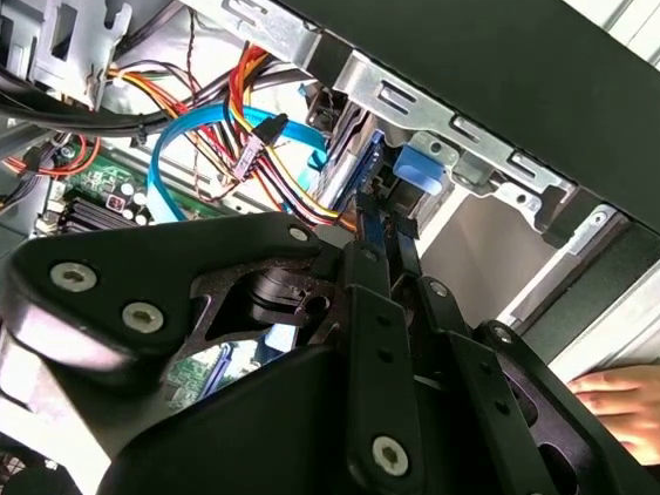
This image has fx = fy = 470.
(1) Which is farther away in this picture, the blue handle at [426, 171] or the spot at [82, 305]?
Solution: The blue handle at [426, 171] is the more distant one.
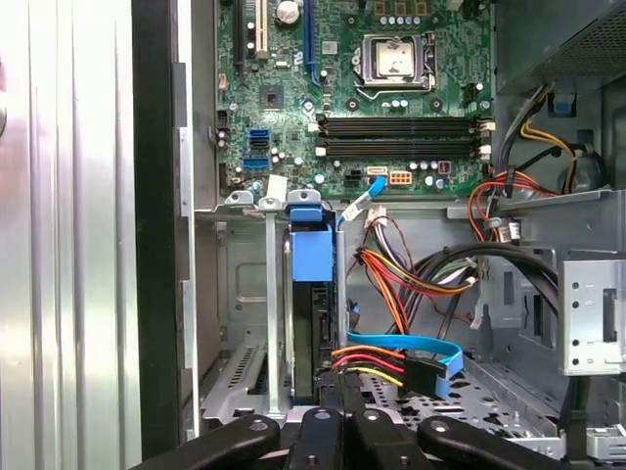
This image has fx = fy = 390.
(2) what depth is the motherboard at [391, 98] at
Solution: Depth: 348 millimetres.
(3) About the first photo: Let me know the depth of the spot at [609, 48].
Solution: Close to 122 millimetres.
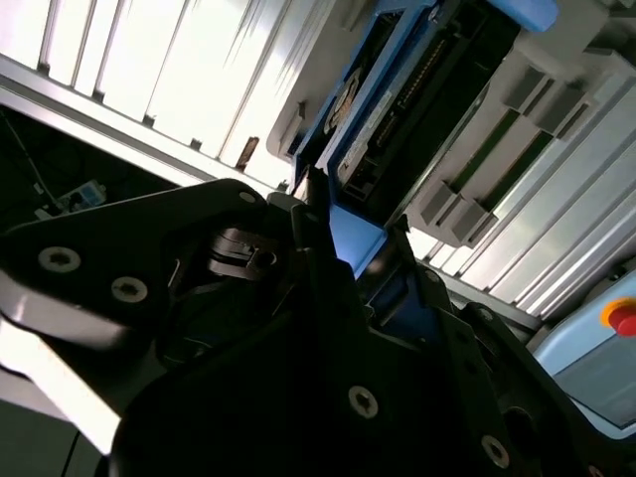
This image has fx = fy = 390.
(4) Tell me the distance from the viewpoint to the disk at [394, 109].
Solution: About 127 millimetres from the camera.
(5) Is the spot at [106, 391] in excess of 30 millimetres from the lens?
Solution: Yes
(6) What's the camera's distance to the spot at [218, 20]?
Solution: Estimated at 276 millimetres.
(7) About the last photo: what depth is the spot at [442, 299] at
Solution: Approximately 113 millimetres.
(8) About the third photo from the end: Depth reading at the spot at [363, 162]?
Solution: Roughly 168 millimetres.
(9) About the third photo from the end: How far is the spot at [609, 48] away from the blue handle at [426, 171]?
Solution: roughly 60 millimetres
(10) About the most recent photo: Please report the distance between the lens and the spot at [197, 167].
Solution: About 331 millimetres from the camera.
